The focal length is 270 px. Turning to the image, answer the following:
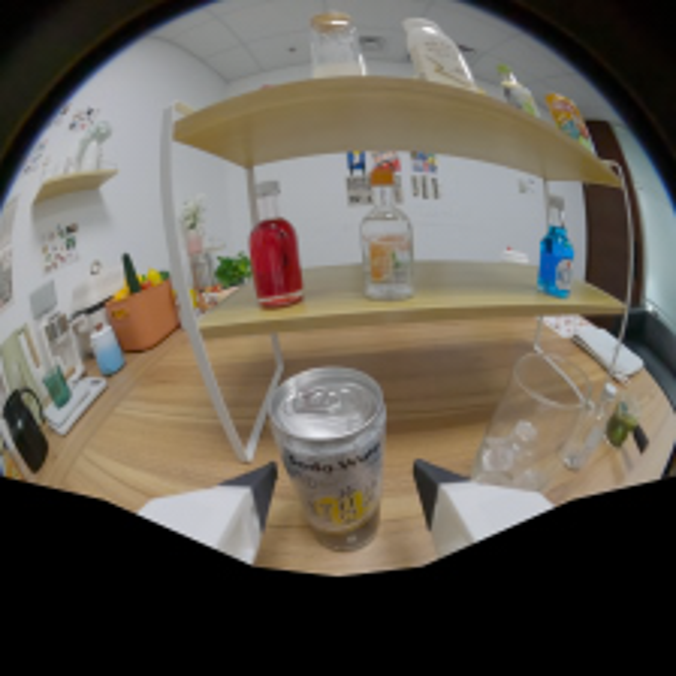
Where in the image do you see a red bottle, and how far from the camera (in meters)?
[276, 261], 0.182 meters

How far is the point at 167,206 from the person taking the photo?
0.14 m

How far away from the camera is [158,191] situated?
905 millimetres

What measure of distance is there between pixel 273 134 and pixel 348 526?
1.041ft

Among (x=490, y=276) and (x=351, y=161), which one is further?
(x=351, y=161)

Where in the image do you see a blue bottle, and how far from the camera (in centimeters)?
(556, 261), 16.7 centimeters

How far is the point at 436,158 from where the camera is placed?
5.076 ft

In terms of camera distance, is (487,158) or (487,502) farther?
(487,158)

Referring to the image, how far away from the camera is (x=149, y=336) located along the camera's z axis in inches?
21.18

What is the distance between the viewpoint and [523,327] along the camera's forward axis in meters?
0.49

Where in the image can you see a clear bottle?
(387, 242)

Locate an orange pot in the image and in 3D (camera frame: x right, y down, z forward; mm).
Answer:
[143,315], at (-472, -60, 508)

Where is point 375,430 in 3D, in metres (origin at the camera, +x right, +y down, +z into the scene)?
(0.016, 0.039, 0.109)

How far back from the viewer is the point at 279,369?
41.5 cm

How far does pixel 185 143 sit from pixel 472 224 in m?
2.16

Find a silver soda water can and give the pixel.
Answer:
(330,454)

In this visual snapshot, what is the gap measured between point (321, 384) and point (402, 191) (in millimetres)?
1985

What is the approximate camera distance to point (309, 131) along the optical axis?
190mm

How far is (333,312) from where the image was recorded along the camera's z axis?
17.9 centimetres

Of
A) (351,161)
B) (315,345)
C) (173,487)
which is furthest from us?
(351,161)

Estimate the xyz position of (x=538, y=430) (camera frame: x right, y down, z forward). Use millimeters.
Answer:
(111, 50, 108)

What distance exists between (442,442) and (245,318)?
0.755ft

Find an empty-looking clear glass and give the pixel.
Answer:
(532,424)
